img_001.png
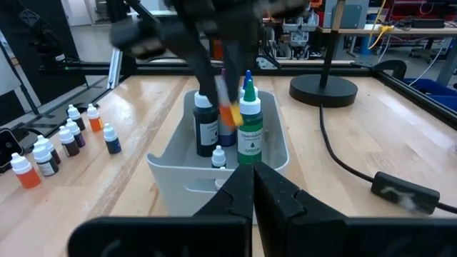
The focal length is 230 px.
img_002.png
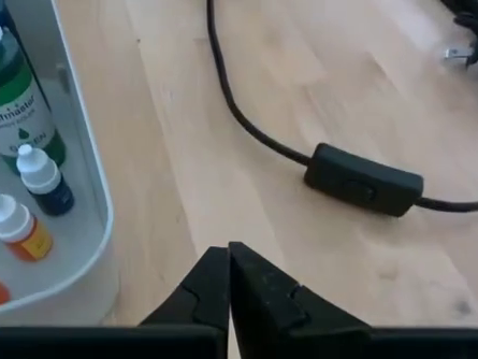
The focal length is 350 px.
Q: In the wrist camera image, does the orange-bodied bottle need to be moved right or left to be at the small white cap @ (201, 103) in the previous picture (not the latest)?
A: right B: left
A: A: right
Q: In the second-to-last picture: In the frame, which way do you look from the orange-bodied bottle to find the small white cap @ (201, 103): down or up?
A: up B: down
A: A: up
